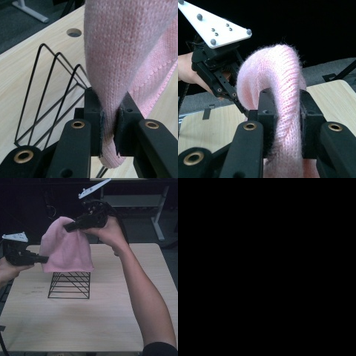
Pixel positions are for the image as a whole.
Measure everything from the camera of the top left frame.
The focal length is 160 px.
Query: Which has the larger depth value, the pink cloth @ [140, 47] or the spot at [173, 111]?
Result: the spot at [173, 111]
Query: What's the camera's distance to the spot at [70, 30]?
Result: 53.3 centimeters
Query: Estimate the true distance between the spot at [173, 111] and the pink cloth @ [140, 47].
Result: 37.4 centimeters
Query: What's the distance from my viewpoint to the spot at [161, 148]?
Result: 5.6 centimeters
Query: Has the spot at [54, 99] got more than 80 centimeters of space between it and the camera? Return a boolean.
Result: false
